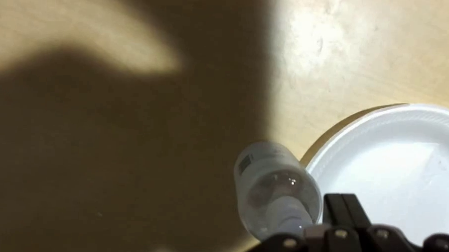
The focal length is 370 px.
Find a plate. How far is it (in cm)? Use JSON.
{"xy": [410, 158], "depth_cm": 35.5}
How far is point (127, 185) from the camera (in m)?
0.322
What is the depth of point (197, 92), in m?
0.309
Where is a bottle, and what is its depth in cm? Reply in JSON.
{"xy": [280, 208], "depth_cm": 22.3}
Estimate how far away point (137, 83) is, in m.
0.300
